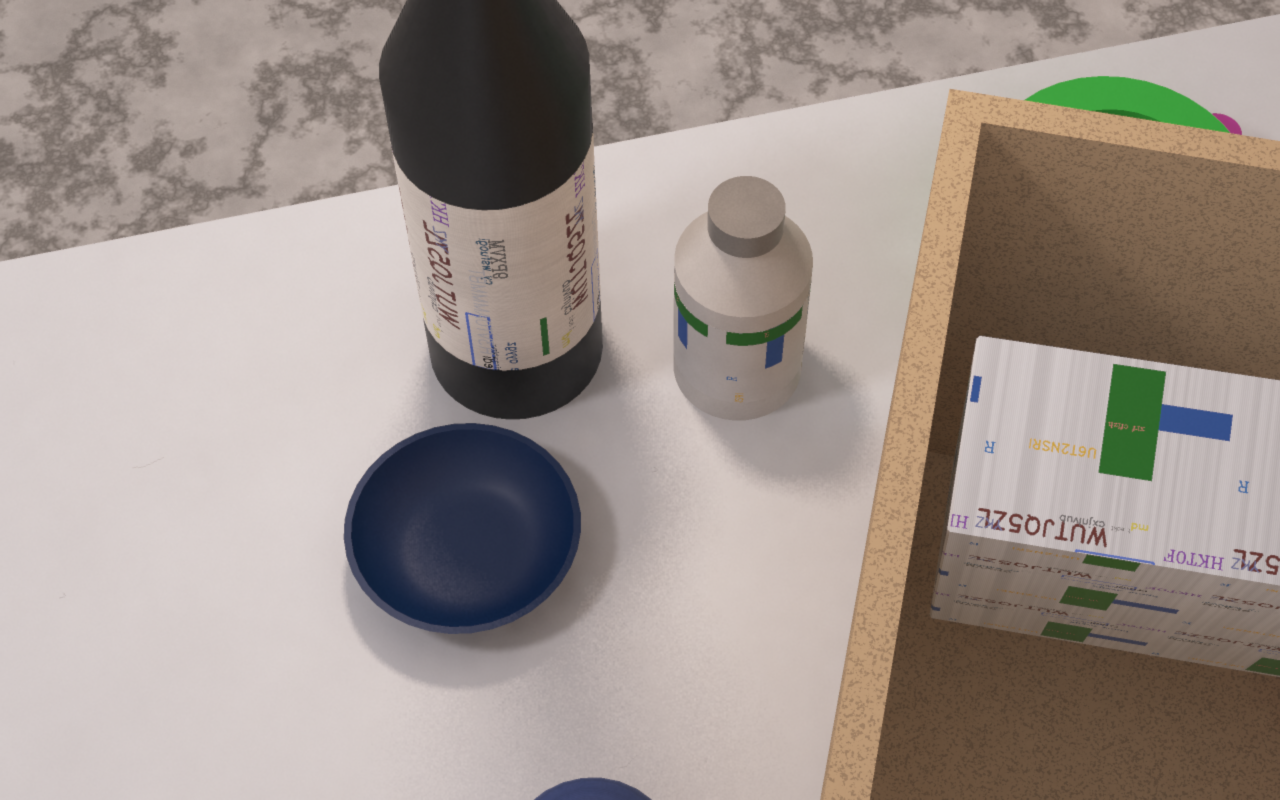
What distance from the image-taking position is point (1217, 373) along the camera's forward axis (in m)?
0.61

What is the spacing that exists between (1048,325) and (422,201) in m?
0.24

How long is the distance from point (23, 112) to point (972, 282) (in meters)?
1.58

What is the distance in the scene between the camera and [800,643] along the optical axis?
2.670 feet

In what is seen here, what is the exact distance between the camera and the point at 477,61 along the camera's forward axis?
69.0cm

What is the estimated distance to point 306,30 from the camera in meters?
2.16

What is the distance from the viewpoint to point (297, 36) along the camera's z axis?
2.16 m

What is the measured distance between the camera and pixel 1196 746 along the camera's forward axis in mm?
786

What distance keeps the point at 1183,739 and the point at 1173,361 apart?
0.489ft

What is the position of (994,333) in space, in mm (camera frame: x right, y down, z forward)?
(135, -25, 772)

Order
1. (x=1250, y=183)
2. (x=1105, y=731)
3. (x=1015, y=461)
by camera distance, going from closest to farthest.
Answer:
(x=1015, y=461)
(x=1250, y=183)
(x=1105, y=731)

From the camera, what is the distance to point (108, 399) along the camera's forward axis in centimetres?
87.6

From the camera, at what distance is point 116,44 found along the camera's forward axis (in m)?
2.15

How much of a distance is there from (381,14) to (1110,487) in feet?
5.52

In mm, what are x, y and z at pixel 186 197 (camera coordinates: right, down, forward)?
(-457, -204, 2047)

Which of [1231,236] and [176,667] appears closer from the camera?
[1231,236]

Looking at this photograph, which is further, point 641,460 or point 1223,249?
point 641,460

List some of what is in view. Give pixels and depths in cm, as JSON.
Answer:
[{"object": "bowl", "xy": [462, 528], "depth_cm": 83.8}]
